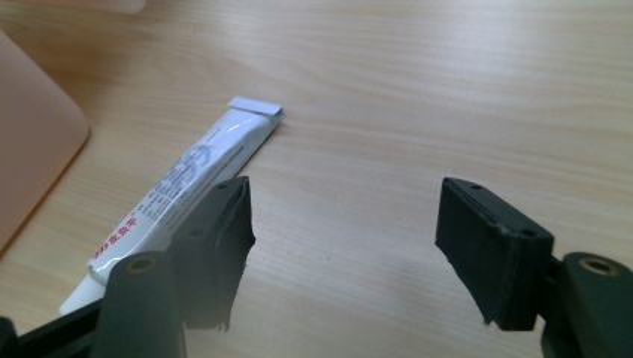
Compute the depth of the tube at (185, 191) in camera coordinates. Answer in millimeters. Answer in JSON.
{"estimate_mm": 148}

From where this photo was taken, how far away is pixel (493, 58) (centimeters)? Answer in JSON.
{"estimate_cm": 18.9}

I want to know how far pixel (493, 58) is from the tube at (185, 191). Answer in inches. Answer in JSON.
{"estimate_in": 7.3}

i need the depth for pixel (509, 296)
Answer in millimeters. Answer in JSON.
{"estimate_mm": 70}

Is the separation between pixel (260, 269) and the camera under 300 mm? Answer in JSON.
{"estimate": true}

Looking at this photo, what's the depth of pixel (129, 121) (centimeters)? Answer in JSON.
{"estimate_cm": 19.3}

